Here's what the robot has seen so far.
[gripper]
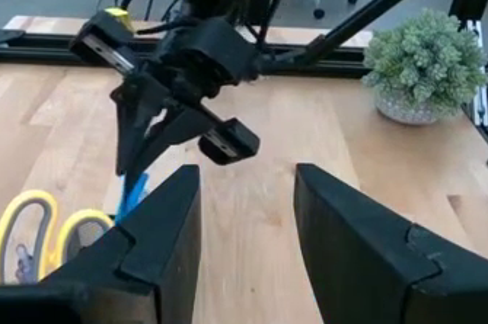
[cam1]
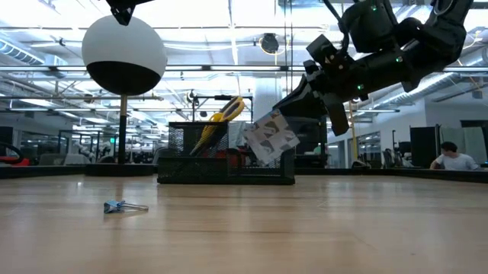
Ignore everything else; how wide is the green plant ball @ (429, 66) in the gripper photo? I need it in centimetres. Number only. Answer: 13.1
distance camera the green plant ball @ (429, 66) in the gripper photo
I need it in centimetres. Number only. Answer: 55.4
